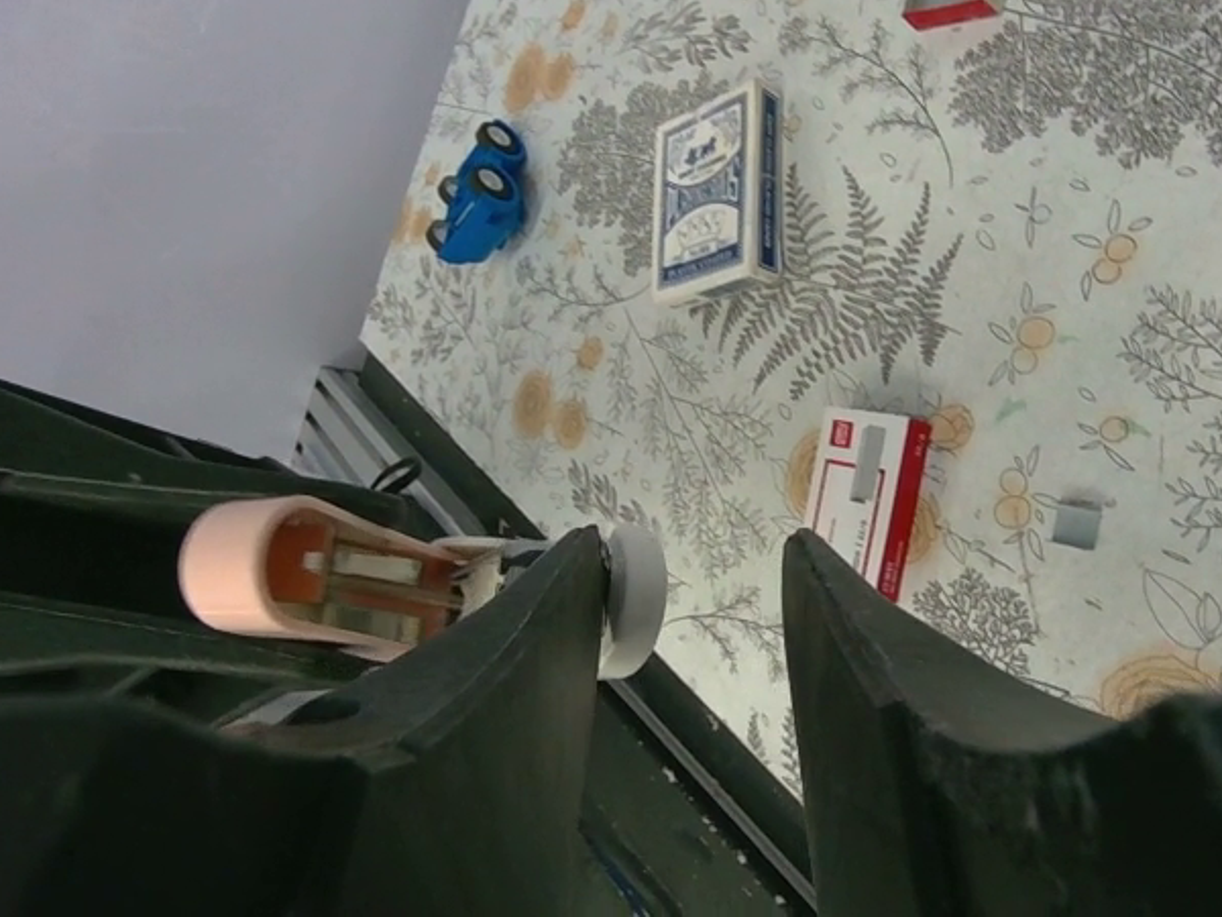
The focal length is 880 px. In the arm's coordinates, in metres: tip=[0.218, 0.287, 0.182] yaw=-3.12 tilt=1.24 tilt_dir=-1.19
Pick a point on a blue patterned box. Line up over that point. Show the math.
Blue patterned box: pixel (719, 143)
Spot straight below the gripper: (1111, 581)
Error right in the picture ≈ -0.141 m
Error up in the picture ≈ 0.199 m
Picture right, in the arm's axes = (cos(yaw), sin(yaw)) = (cos(-3.12), sin(-3.12)) = (-1.000, -0.022)
Picture up, in the arm's axes = (-sin(yaw), cos(yaw)) = (0.022, -1.000)
Move = error right × picture right + error up × picture up = -0.141 × (-1.000, -0.022) + 0.199 × (0.022, -1.000) = (0.145, -0.196) m
New position = tip + move = (0.218, 0.287) + (0.145, -0.196) = (0.363, 0.091) m
Length of the move = √(0.145² + (-0.196)²) = 0.244 m
Lined up before the move (within 0.02 m)? 0.244 ≥ 0.02, so no
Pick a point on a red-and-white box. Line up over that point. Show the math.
Red-and-white box: pixel (868, 469)
Spot straight below the gripper: (1111, 581)
Error right in the picture ≈ -0.075 m
Error up in the picture ≈ 0.043 m
Picture right, in the arm's axes = (cos(yaw), sin(yaw)) = (cos(-3.12), sin(-3.12)) = (-1.000, -0.022)
Picture up, in the arm's axes = (-sin(yaw), cos(yaw)) = (0.022, -1.000)
Move = error right × picture right + error up × picture up = -0.075 × (-1.000, -0.022) + 0.043 × (0.022, -1.000) = (0.076, -0.041) m
New position = tip + move = (0.218, 0.287) + (0.076, -0.041) = (0.294, 0.246) m
Length of the move = √(0.076² + (-0.041)²) = 0.086 m
Lined up before the move (within 0.02 m)? 0.086 ≥ 0.02, so no
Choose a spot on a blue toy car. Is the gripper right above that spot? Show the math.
Blue toy car: pixel (485, 188)
Spot straight below the gripper: (1111, 581)
Error right in the picture ≈ -0.308 m
Error up in the picture ≈ 0.235 m
Picture right, in the arm's axes = (cos(yaw), sin(yaw)) = (cos(-3.12), sin(-3.12)) = (-1.000, -0.022)
Picture up, in the arm's axes = (-sin(yaw), cos(yaw)) = (0.022, -1.000)
Move = error right × picture right + error up × picture up = -0.308 × (-1.000, -0.022) + 0.235 × (0.022, -1.000) = (0.313, -0.228) m
New position = tip + move = (0.218, 0.287) + (0.313, -0.228) = (0.531, 0.059) m
Length of the move = √(0.313² + (-0.228)²) = 0.387 m
Lined up (within 0.02 m)? 0.387 ≥ 0.02, so no
